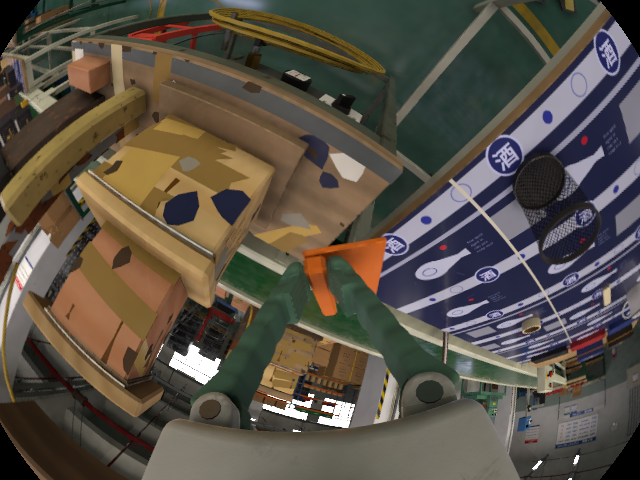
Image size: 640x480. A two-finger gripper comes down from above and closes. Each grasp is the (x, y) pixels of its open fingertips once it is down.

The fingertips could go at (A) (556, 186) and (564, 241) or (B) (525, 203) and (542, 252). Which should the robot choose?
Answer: A

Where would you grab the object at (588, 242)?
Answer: [[531, 239], [589, 193]]

